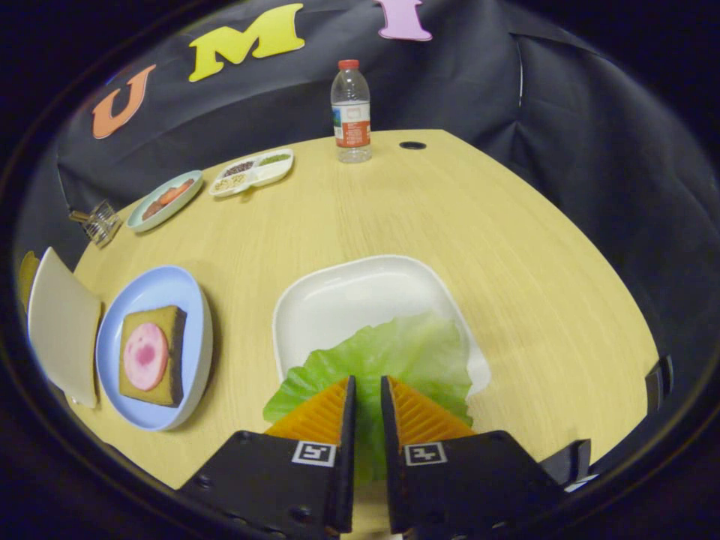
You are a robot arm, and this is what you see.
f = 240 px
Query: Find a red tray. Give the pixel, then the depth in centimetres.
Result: not in view
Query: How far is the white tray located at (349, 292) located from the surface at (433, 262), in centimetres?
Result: roughly 9 centimeters
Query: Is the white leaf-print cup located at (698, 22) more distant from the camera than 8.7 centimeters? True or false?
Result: no white leaf-print cup in view
